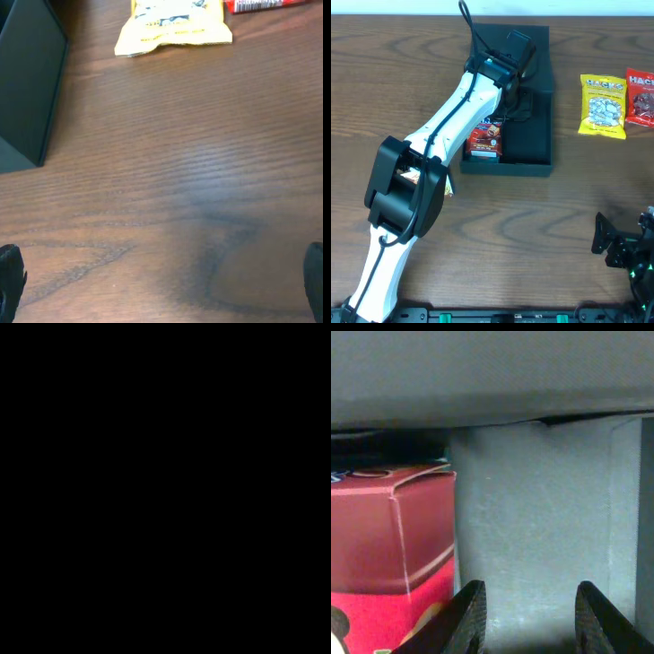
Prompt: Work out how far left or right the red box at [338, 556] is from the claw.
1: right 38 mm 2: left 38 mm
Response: 2

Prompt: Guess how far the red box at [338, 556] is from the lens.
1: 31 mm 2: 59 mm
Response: 2

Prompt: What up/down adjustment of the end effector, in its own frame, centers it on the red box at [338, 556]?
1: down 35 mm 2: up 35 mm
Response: 2

